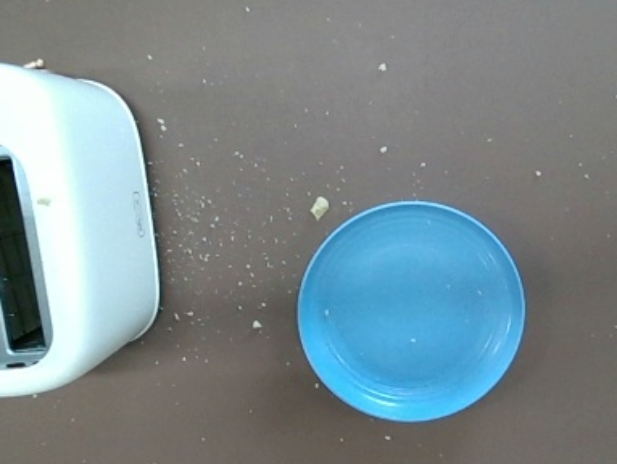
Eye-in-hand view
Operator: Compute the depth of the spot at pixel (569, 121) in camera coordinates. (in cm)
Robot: 53.1 centimeters
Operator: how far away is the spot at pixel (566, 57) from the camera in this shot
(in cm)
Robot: 52.5 centimeters
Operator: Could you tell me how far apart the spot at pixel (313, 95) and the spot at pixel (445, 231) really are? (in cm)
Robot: 16.3 centimeters
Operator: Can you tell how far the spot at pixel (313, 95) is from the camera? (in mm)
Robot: 546 millimeters
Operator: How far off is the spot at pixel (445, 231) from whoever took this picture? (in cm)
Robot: 53.7 centimeters
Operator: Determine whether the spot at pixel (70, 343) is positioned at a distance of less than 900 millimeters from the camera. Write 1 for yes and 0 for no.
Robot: 1
